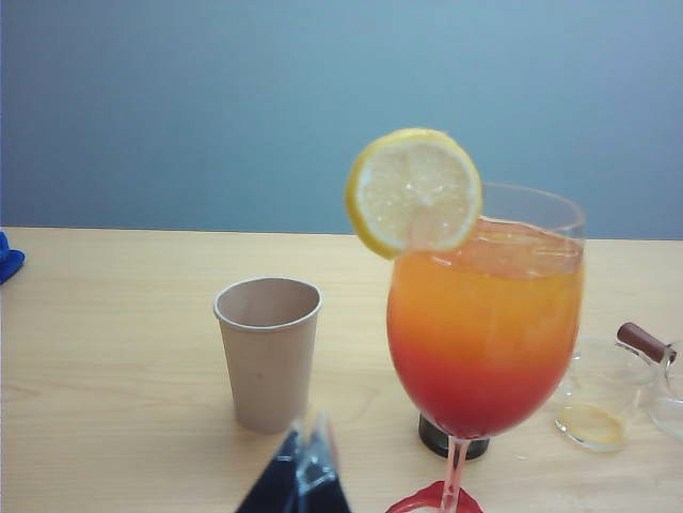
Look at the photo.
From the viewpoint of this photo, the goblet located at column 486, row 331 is 17.0 centimeters away.
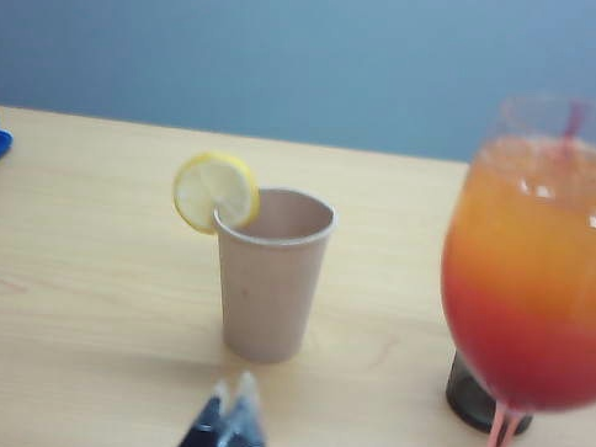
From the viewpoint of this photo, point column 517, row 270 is 17.2 centimeters away.
